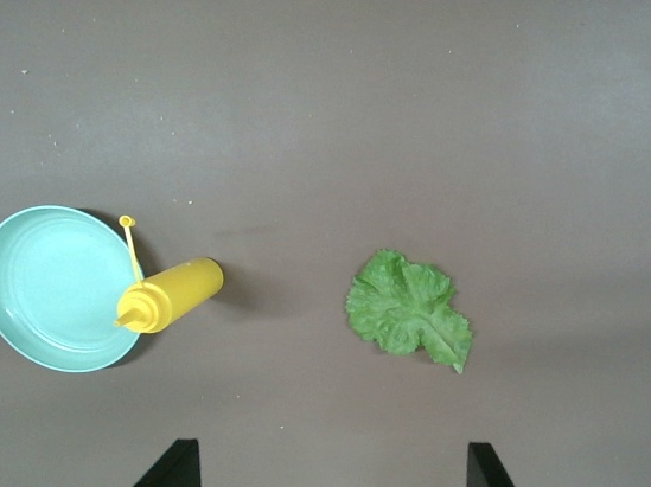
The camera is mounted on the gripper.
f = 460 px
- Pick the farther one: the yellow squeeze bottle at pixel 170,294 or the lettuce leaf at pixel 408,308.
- The lettuce leaf.
